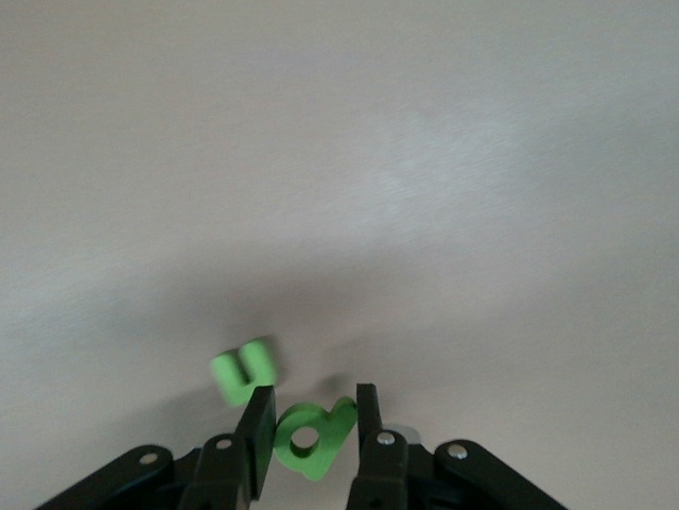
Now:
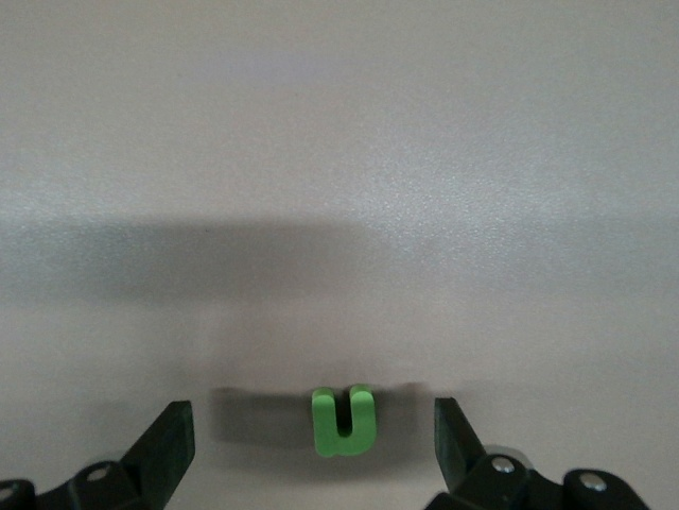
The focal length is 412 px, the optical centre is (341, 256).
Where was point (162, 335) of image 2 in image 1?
[60, 361]
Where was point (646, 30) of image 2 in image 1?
out of view
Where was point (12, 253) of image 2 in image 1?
out of view
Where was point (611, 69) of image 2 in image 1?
[346, 19]
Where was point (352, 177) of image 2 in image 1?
[165, 184]
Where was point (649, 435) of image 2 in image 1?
[496, 312]
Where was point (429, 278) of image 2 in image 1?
[256, 243]
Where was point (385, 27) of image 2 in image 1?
[148, 54]
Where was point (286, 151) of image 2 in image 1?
[106, 181]
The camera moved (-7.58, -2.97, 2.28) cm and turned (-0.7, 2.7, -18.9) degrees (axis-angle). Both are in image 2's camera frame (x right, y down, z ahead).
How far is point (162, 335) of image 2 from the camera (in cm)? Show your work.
In image 1: (60, 361)
Lens distortion: small
Corrected for the turn = (60, 361) rotated by (0.7, -2.7, 18.9) degrees = (12, 256)
Shift in x = 12 - 162 = -150 px
Pixels from centre = 12 - 341 = -329 px
Depth = (focal length * move right - pixels from centre * move ahead) / shift = (412 * (-7.58) - (-329) * 2.28) / (-150) = (-3122.96 - (-750.12)) / (-150) = -2372.84 / (-150) = 15.8 cm
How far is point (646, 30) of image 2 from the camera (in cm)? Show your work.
In image 1: out of view, so can't triangulate
Estimated depth ~ 15.5 cm
